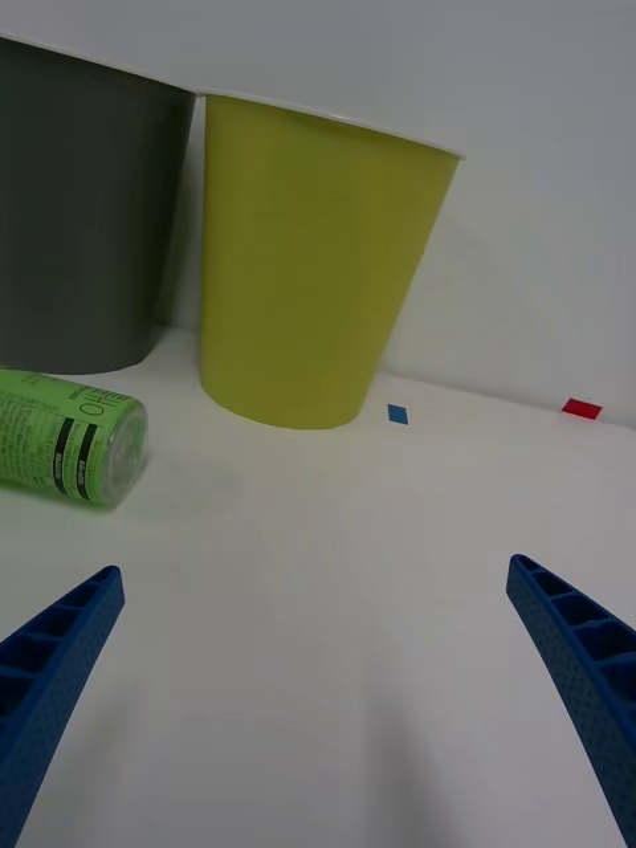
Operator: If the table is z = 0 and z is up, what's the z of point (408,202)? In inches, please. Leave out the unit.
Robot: 7.5
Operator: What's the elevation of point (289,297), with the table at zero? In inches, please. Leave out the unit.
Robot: 4.4
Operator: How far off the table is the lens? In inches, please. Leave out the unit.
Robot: 8.3
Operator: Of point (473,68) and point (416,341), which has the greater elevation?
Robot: point (473,68)
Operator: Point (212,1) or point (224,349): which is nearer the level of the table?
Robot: point (224,349)
